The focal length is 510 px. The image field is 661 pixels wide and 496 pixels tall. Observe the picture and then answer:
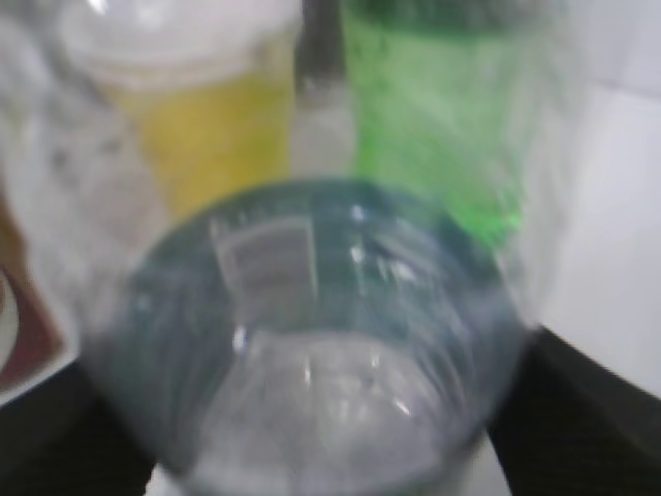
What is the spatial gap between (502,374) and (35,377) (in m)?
0.136

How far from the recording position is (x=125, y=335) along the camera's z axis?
0.099 meters

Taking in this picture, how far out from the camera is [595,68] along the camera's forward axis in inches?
10.77

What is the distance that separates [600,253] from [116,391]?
0.537 feet

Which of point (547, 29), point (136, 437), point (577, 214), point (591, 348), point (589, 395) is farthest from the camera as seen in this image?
point (547, 29)

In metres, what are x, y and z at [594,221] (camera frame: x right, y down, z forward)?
(0.099, -0.003, 0.194)

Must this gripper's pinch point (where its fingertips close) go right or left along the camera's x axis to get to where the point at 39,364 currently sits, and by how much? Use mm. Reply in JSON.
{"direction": "left", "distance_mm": 89}

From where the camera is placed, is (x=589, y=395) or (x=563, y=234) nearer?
(x=589, y=395)

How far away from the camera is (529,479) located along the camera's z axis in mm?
92

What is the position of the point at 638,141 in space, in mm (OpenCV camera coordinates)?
(136, -39, 227)

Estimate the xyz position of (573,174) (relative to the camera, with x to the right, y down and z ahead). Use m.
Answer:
(0.102, -0.023, 0.215)

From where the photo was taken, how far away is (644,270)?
17.6cm

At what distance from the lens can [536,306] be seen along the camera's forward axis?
16.9 centimetres

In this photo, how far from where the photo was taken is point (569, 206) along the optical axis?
20.1 cm

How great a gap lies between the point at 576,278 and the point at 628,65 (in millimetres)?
165

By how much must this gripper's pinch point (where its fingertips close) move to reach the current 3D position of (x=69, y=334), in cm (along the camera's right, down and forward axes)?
(-8.4, 0.9, 4.4)

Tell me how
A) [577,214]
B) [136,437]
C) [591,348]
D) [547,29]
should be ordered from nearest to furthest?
[136,437]
[591,348]
[577,214]
[547,29]

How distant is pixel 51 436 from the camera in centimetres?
6.9

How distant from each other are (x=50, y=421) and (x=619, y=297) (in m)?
0.165

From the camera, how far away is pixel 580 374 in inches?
3.25

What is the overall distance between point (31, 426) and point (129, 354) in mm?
25

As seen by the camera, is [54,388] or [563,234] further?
[563,234]

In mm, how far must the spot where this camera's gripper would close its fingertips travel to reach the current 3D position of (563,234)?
114

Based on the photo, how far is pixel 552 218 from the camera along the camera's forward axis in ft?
0.649

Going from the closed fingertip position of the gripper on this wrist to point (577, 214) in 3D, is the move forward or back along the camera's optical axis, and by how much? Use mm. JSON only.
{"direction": "forward", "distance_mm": 76}

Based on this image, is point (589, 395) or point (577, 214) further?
point (577, 214)

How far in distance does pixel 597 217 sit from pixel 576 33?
0.464 feet
